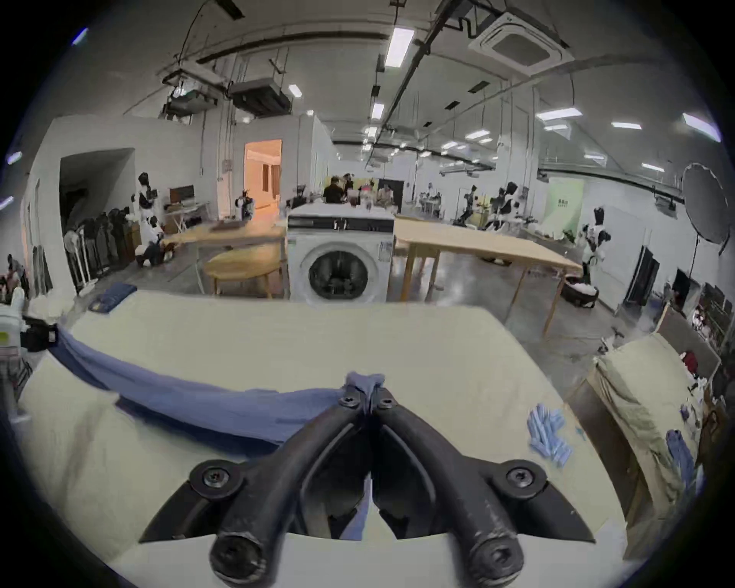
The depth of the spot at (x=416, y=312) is 0.794 metres.
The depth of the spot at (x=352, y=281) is 1.300 metres.
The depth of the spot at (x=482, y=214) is 5.567 metres.
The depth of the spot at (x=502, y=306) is 2.096 metres.
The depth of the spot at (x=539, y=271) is 3.341 metres.
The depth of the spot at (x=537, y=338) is 1.571 metres.
